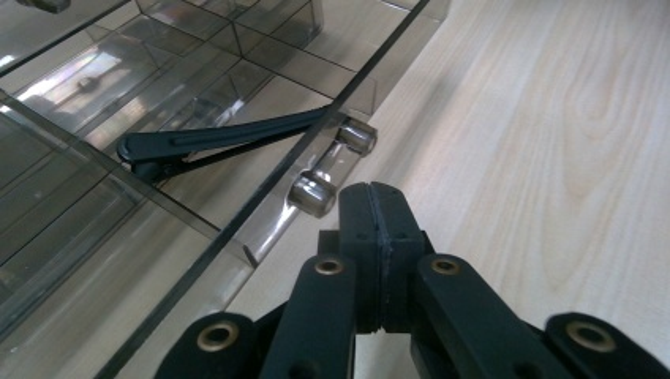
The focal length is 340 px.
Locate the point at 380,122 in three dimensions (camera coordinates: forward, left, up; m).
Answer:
(0.175, -0.023, 0.034)

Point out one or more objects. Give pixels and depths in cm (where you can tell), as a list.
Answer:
- little clear handle (332, 168)
- open drawer (261, 237)
- black clip (214, 142): 12.0 cm

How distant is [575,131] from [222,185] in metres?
0.170

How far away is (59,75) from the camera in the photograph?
20.6 centimetres

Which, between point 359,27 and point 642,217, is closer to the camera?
point 642,217

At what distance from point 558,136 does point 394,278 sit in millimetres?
139

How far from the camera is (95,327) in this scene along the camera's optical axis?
0.419 ft

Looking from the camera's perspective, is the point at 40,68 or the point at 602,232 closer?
the point at 602,232

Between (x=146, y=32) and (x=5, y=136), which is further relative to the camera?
(x=146, y=32)

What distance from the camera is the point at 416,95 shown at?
0.604ft

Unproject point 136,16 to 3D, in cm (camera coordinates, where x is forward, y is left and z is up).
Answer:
(23.8, 13.9, 12.1)

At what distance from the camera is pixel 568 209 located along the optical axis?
5.59 inches

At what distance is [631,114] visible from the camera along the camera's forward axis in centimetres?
16.7

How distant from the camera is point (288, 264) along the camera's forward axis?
13.7 cm

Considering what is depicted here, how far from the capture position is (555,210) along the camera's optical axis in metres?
0.142

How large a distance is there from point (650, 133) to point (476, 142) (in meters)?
0.081

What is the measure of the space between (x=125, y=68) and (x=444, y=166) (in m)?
0.196

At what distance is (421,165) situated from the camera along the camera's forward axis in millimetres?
159
